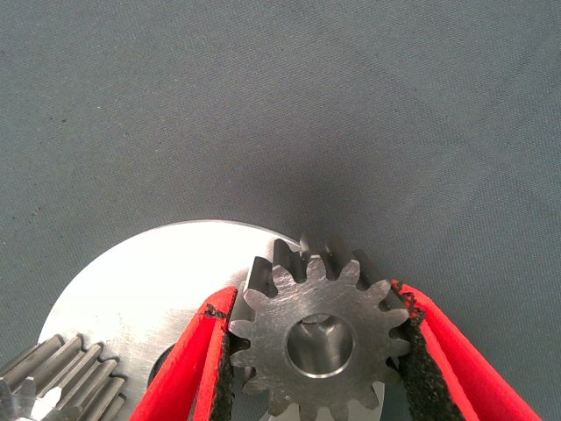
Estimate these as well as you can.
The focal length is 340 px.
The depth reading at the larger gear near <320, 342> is 8.2 cm.
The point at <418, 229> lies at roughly 13.2 cm from the camera.
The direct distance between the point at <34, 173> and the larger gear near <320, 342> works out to 11.5 cm.
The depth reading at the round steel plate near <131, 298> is 12.0 cm.
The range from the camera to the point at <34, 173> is 11.9 cm.
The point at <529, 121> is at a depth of 12.9 cm.
